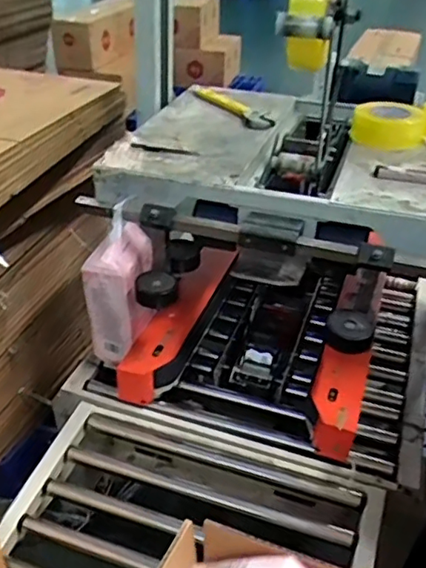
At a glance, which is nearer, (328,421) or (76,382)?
(328,421)

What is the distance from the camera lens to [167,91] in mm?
1292

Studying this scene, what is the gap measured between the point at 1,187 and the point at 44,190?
0.210 meters

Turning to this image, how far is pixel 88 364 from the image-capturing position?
46.36 inches

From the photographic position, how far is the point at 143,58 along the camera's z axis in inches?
48.28

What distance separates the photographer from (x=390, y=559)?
3.130 feet

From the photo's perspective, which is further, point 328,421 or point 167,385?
point 167,385

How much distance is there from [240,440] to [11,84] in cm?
95.3

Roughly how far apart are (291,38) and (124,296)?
487 millimetres

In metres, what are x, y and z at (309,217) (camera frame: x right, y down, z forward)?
(0.159, -0.108, 0.967)

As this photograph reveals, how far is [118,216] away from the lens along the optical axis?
0.982 metres

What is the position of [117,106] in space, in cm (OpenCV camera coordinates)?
(-23.1, -42.4, 142.1)

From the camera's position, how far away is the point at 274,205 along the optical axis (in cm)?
96.1

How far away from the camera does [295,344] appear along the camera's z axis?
4.172ft

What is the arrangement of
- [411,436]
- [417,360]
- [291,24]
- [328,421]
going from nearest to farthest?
[291,24], [328,421], [411,436], [417,360]

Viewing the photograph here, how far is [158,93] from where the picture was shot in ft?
4.147

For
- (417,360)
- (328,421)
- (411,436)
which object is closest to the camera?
(328,421)

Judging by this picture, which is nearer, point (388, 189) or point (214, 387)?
point (388, 189)

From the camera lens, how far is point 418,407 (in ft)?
3.755

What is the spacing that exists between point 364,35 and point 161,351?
6.051 feet

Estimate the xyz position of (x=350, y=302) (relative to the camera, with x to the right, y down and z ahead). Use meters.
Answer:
(0.248, 0.035, 1.039)

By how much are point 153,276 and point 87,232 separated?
548mm

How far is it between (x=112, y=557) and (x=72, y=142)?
0.843 m
